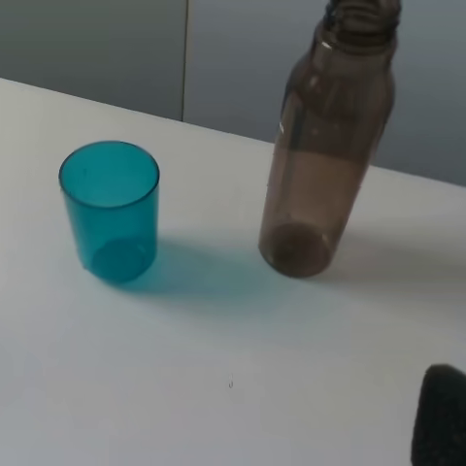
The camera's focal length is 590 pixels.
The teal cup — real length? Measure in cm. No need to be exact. 11
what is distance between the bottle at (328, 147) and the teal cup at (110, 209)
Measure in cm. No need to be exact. 14
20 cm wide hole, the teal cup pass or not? Yes
